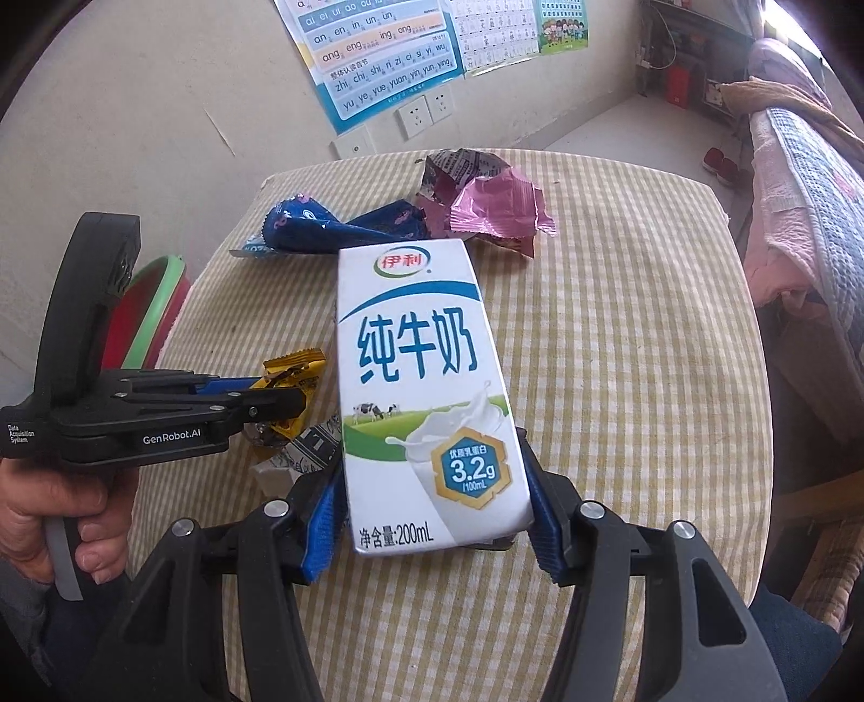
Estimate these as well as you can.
Looking at the white milk carton, how wide is it?
Answer: About 4.9 cm.
What's the range from the camera to the yellow checked cloth?
Answer: About 17.4 cm.
